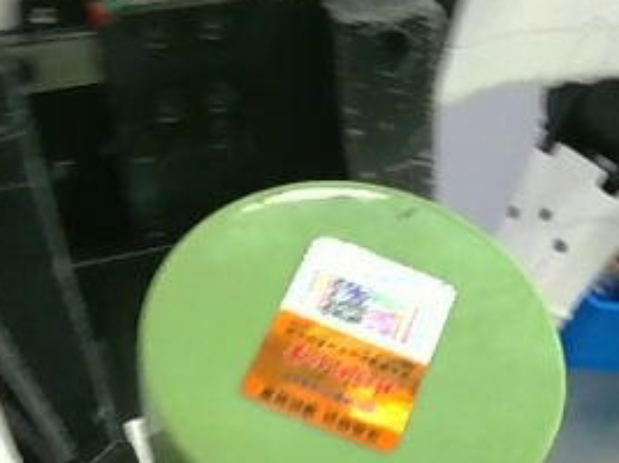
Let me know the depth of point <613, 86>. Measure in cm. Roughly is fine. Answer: 47 cm
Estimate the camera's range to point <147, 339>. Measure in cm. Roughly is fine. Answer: 10 cm
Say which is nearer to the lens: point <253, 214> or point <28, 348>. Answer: Point <253, 214>
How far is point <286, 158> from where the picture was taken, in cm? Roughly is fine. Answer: 19 cm
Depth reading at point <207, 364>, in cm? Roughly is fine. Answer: 10 cm
